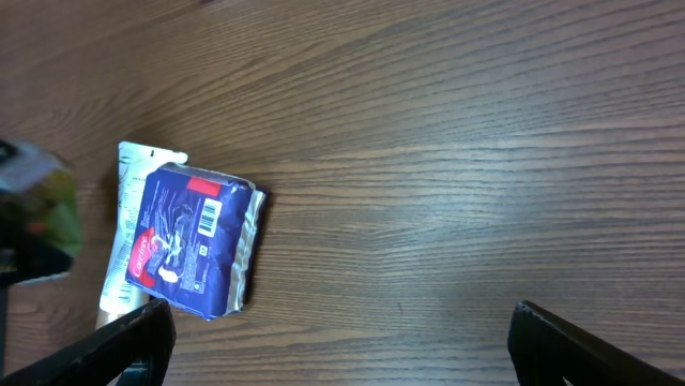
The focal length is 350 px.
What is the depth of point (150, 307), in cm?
8.6
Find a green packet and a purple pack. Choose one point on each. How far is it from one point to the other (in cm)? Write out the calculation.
Green packet: at (39, 213), depth ~ 31.5 cm
Purple pack: at (203, 205), depth ~ 31.9 cm
Offset in the image plane ~ 15.1 cm
Depth offset = 31.9 - 31.5 = 0.4 cm
Distance = sqrt(offset in the image plane**2 + depth offset**2) = sqrt(15.1**2 + 0.4**2) = 15.1 cm
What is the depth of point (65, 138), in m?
0.499
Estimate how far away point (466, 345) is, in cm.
28.0
